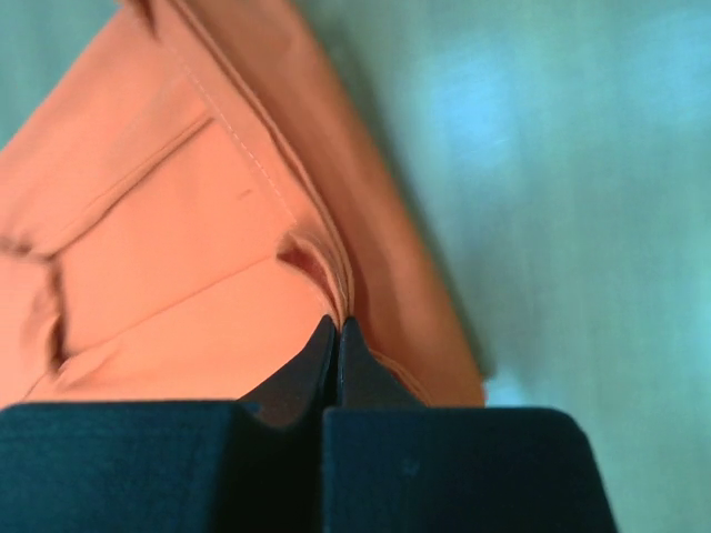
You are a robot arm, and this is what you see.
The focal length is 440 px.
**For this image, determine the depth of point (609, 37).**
roughly 0.151 m

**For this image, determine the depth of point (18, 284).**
roughly 0.318 m

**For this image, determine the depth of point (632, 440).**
roughly 0.163 m

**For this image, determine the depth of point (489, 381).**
roughly 0.184 m

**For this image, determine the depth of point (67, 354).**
roughly 0.308 m

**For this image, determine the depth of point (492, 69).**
roughly 0.169 m

